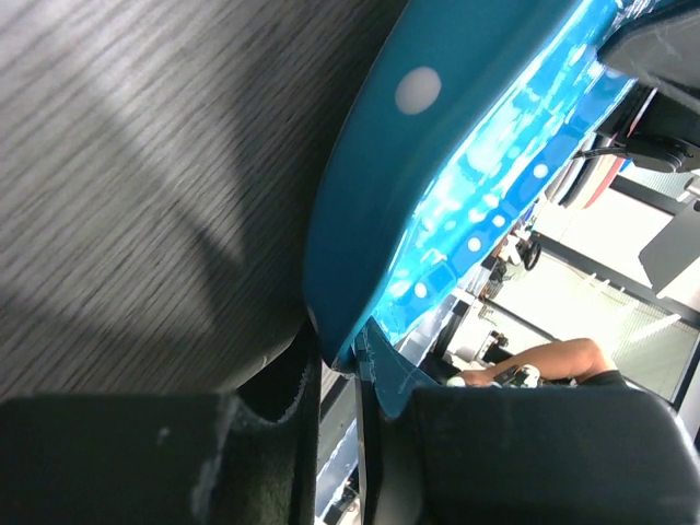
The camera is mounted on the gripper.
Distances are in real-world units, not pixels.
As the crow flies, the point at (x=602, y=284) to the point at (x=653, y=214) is 0.76 m.
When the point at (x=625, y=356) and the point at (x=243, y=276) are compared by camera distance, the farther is the point at (x=625, y=356).
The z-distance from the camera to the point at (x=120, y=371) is 0.07 m.
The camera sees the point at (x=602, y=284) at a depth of 3.98 m.
